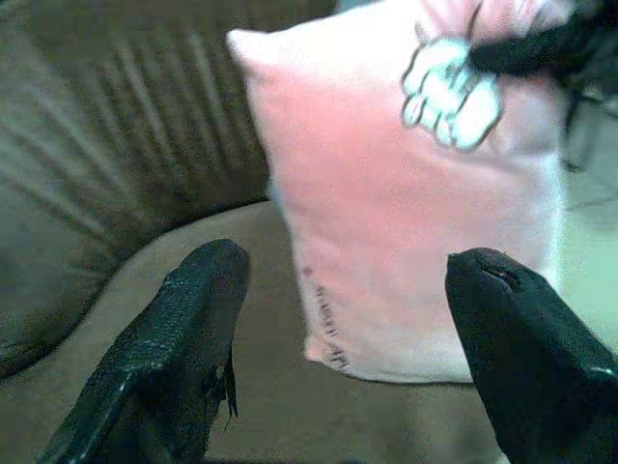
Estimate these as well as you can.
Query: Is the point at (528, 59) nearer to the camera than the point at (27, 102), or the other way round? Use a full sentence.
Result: For the point at (27, 102) versus the point at (528, 59), closer to the camera is the point at (528, 59).
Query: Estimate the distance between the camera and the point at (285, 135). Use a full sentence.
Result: From where the picture was taken, the point at (285, 135) is about 14.3 in away.
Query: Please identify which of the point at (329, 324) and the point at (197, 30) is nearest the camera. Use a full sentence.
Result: Out of the point at (329, 324) and the point at (197, 30), closest to the camera is the point at (329, 324).
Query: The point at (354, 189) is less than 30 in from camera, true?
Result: Yes.
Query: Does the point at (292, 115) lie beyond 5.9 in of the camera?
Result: Yes.
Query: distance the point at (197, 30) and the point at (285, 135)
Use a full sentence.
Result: As the crow flies, the point at (197, 30) to the point at (285, 135) is 13.3 in.
